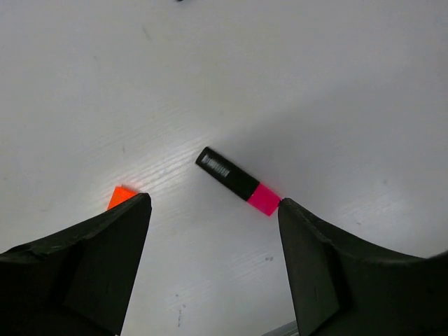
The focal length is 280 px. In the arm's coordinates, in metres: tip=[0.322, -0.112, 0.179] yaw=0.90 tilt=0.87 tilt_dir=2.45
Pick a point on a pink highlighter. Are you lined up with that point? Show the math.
Pink highlighter: at (232, 176)
Where the gripper would land if lowered straight down: (214, 183)
Gap right in the picture ≈ 0.020 m
Gap up in the picture ≈ 0.009 m
Picture right, in the arm's axes = (cos(yaw), sin(yaw)) = (cos(0.90), sin(0.90)) = (0.622, 0.783)
Picture up, in the arm's axes = (-sin(yaw), cos(yaw)) = (-0.783, 0.622)
Move = gap right * picture right + gap up * picture up = 0.020 * (0.622, 0.783) + 0.009 * (-0.783, 0.622) = (0.005, 0.021) m
Goal = tip + move = (0.322, -0.112) + (0.005, 0.021) = (0.327, -0.091) m
Length of the move = sqrt(0.005^2 + 0.021^2) = 0.022 m
Lined up (within 0.02 m)? 0.022 >= 0.02, so no
